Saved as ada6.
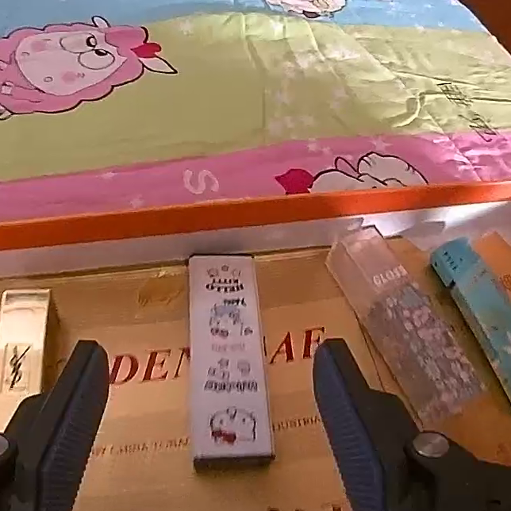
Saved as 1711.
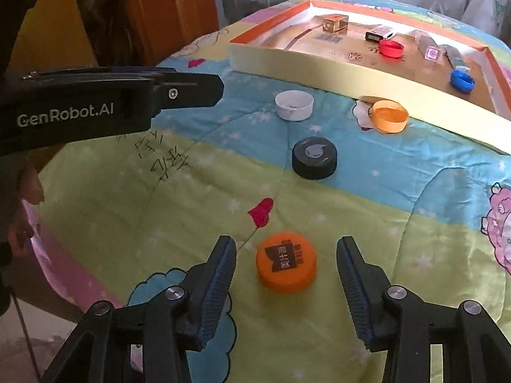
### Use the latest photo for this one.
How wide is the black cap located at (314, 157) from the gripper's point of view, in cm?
around 2.9 cm

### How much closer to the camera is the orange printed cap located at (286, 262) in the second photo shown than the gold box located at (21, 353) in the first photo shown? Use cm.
2.4 cm

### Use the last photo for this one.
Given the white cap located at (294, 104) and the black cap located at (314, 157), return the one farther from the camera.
the white cap

